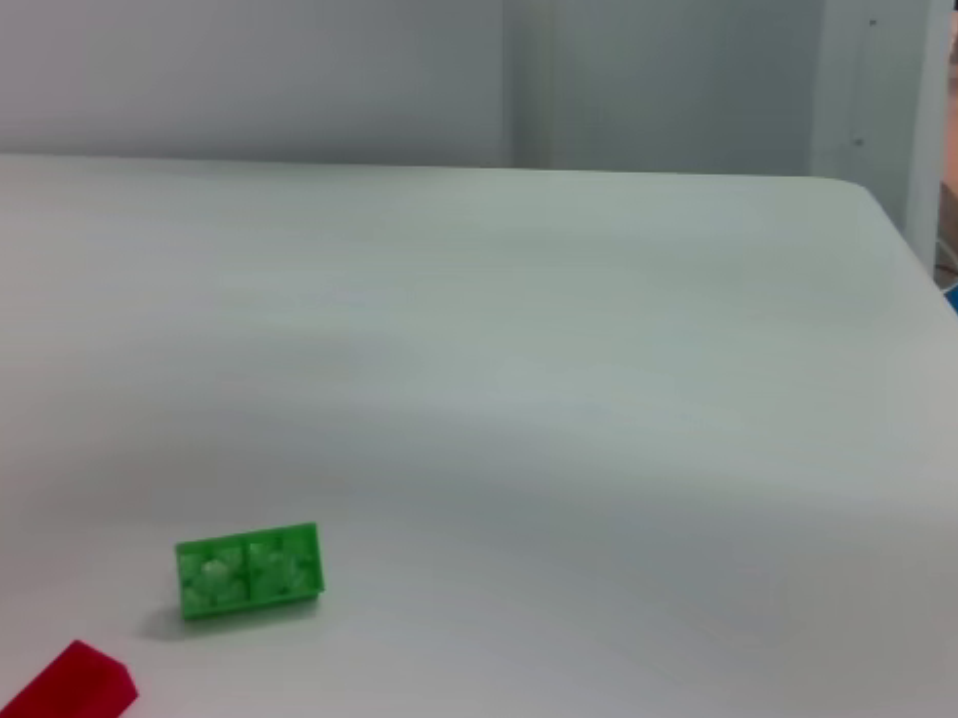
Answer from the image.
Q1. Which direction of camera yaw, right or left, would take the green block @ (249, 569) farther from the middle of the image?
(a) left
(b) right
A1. (b) right

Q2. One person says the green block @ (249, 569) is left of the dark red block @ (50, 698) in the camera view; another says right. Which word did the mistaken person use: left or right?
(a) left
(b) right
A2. (a) left

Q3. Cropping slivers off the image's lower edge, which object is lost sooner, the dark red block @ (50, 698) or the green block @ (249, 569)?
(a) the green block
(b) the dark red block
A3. (b) the dark red block

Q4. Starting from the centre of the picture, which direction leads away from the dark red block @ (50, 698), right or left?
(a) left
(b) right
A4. (b) right

